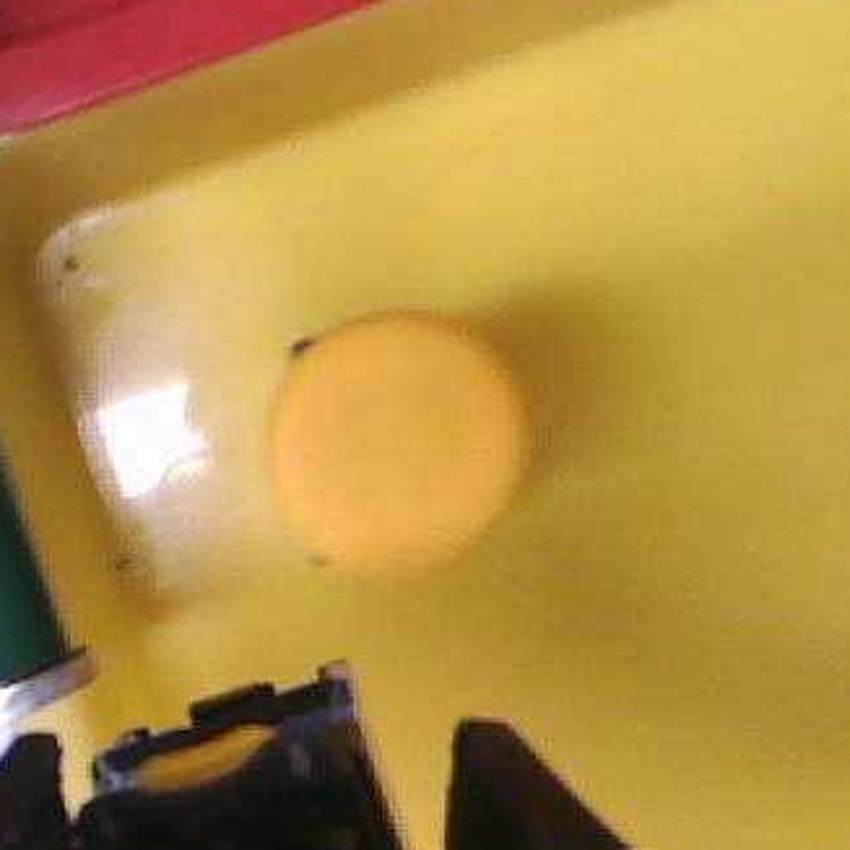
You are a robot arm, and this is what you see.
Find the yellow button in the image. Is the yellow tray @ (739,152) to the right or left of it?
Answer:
right
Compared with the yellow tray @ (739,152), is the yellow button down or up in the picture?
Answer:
down
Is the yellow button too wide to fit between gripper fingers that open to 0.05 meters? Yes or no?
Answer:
No.
